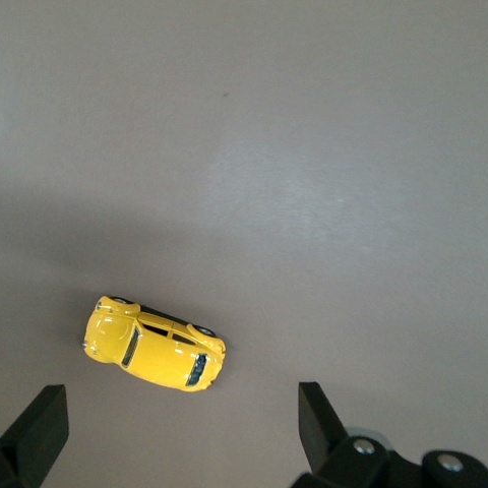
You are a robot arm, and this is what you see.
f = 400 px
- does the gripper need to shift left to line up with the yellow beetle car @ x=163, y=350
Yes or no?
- yes
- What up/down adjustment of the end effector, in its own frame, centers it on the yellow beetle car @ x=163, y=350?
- down: 0.023 m
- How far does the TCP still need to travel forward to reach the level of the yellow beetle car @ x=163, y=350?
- ~0.102 m
